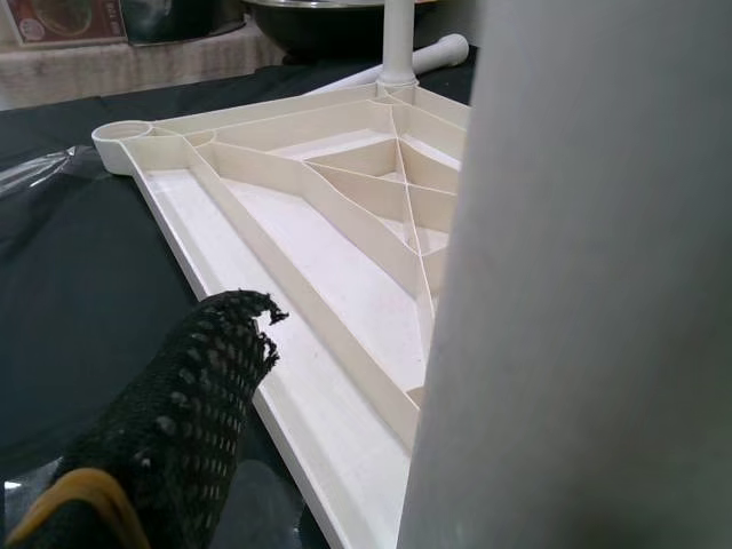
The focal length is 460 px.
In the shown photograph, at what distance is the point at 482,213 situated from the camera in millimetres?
62

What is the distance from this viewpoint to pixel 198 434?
66 mm

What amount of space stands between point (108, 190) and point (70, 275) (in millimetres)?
118

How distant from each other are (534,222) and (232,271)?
24.7 centimetres

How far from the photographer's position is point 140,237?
1.090ft

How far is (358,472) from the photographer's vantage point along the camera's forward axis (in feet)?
0.577

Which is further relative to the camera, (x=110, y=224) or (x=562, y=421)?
(x=110, y=224)

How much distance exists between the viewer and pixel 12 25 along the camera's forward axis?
0.809 meters

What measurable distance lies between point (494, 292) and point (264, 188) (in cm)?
33.0

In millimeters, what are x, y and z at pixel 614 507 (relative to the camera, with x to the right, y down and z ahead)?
(34, 32, 62)

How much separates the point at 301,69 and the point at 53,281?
1.763 ft

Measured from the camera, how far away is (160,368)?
0.223ft

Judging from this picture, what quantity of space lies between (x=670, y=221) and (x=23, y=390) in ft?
0.903

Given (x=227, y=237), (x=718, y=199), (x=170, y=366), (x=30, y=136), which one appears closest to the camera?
(x=718, y=199)

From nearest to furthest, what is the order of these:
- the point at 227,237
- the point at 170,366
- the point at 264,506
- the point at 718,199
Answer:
the point at 718,199 → the point at 170,366 → the point at 264,506 → the point at 227,237

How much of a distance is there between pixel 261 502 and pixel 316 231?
0.180 metres

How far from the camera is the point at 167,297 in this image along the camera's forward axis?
278mm

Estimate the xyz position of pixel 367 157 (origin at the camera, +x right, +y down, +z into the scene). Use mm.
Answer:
(1, -93, 374)

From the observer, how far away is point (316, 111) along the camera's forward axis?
443 millimetres

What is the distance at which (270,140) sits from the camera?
16.58 inches

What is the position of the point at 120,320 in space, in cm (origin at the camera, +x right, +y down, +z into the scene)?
(-14.2, 2.9, 26.4)

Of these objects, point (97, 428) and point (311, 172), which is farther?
point (311, 172)

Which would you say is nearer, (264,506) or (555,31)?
(555,31)
